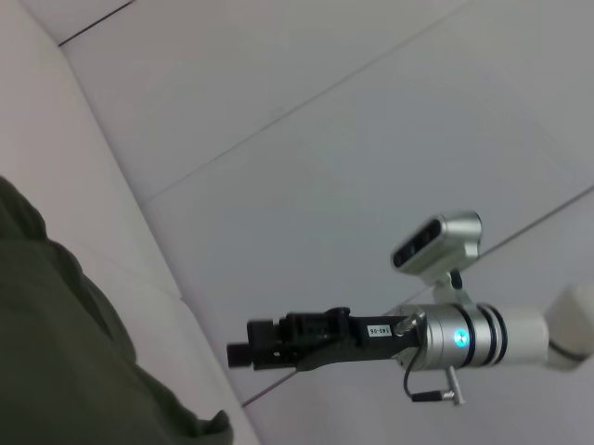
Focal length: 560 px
Operator: Pixel (x=141, y=273) vs pixel (x=122, y=290): is the first one nearer the camera? (yes/no)
Robot: No.
Operator: I want to know how far pixel (x=225, y=34) is from the camera. Give it in millimetres.
Robot: About 1087 mm.
Operator: In this picture, how far from the camera is pixel (x=434, y=56) (millimetres)?
Robot: About 994 mm.
Operator: whether pixel (x=214, y=310) is farther from the viewer than pixel (x=244, y=75)
(yes/no)
Robot: No.
Operator: how far away is pixel (x=551, y=192) from the camera in this shot
Give it in millimetres.
Robot: About 871 mm.
Operator: Tell me the distance between pixel (x=434, y=56) and pixel (x=244, y=75). Give it in millimetres.
Robot: About 342 mm.
Operator: If you measured straight from pixel (x=141, y=273) to pixel (x=214, y=310) with a ruler, what would you get (millimetres)?
Robot: About 183 mm.
